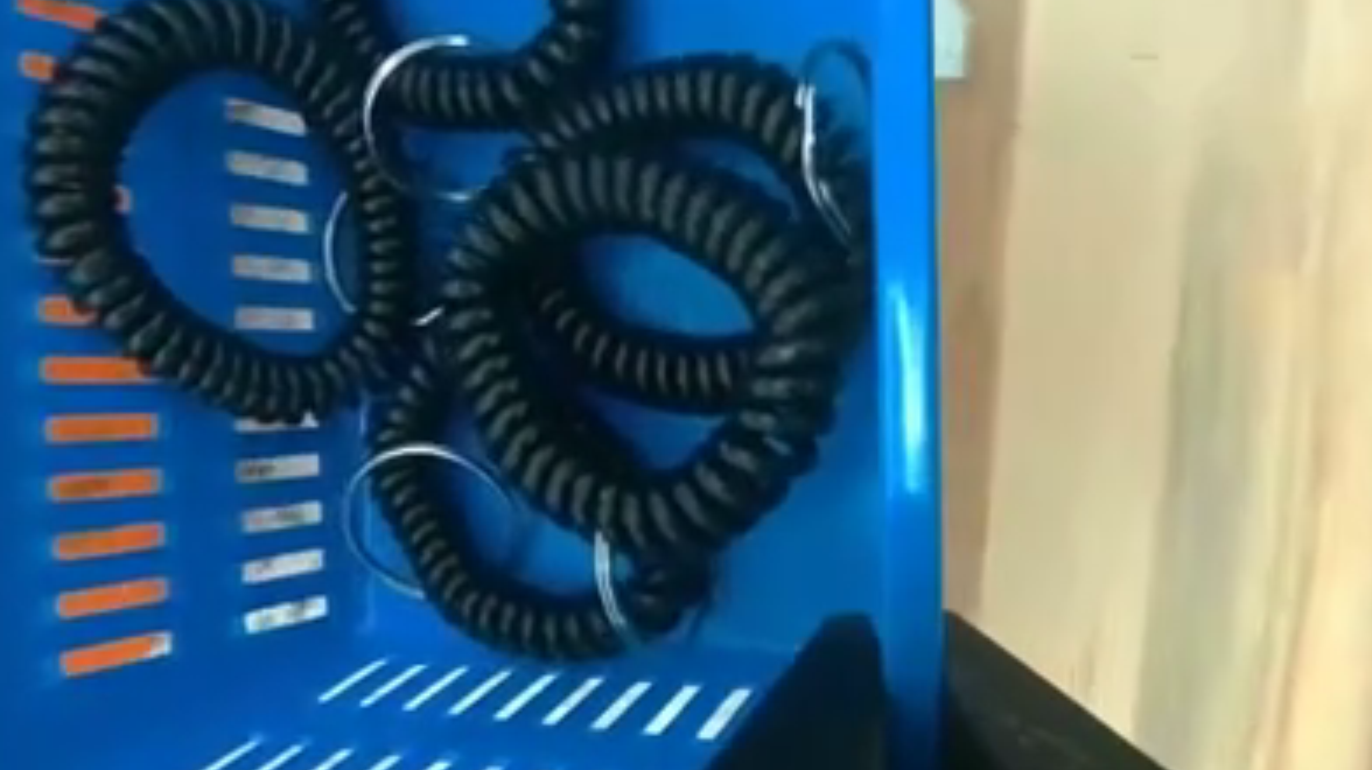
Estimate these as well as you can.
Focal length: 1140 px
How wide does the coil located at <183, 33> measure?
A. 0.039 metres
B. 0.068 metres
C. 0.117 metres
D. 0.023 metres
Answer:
A
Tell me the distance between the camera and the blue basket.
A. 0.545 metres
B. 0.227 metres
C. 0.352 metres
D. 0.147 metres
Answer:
D
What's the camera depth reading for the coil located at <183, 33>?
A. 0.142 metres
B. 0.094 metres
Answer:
A
